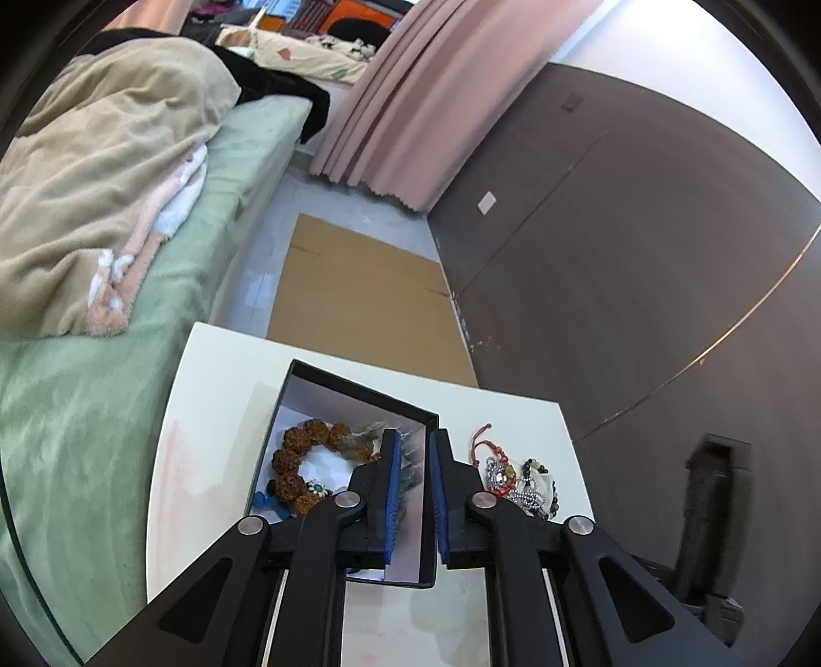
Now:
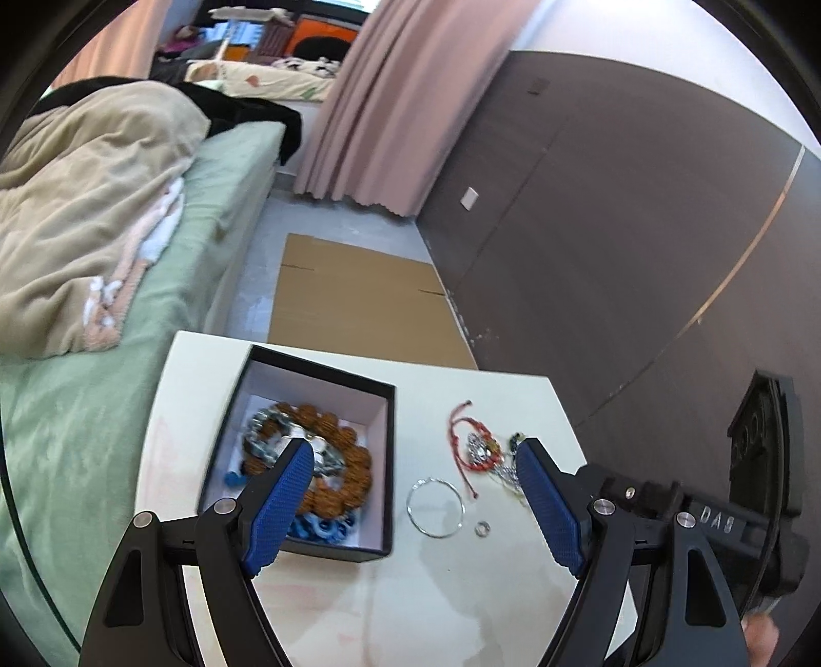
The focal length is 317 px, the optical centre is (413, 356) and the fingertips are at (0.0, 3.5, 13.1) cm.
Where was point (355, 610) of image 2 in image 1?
[380, 632]
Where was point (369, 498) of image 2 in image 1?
[403, 527]
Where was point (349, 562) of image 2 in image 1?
[376, 584]
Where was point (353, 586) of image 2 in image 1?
[378, 609]
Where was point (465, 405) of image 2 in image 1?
[485, 427]
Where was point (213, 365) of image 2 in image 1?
[235, 368]
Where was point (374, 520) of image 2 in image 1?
[411, 550]
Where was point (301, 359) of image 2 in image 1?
[343, 379]
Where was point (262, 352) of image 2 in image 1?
[304, 368]
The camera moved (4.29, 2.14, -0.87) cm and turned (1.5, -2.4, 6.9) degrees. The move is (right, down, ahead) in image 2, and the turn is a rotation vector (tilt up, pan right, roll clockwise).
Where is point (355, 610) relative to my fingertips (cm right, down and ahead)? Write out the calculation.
In image 1: (380, 632)
Lens distortion: too large to triangulate
Estimated depth: about 15.3 cm
Right of the camera: about -3.7 cm
Down from the camera: about 16.4 cm
Offset = (right, down, depth) - fingertips = (-3.7, 16.4, 15.3) - (0.0, 3.5, 13.1) = (-3.7, 12.9, 2.2) cm
Would the fingertips close on that exact spot? no
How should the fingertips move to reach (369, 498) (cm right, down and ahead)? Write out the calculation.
In image 1: (403, 527)
Lens distortion: too large to triangulate
Estimated depth: about 19.2 cm
Right of the camera: about -2.9 cm
Down from the camera: about 9.3 cm
Offset = (right, down, depth) - fingertips = (-2.9, 9.3, 19.2) - (0.0, 3.5, 13.1) = (-2.9, 5.8, 6.1) cm
Would the fingertips close on that exact spot? no
